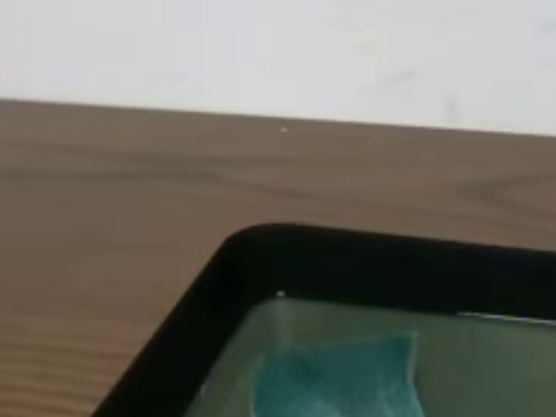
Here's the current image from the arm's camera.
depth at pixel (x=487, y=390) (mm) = 342
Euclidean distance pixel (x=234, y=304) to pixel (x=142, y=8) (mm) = 286
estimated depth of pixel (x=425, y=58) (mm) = 566
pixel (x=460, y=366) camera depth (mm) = 359
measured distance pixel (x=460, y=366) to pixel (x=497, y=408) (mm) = 32
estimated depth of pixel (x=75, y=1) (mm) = 621
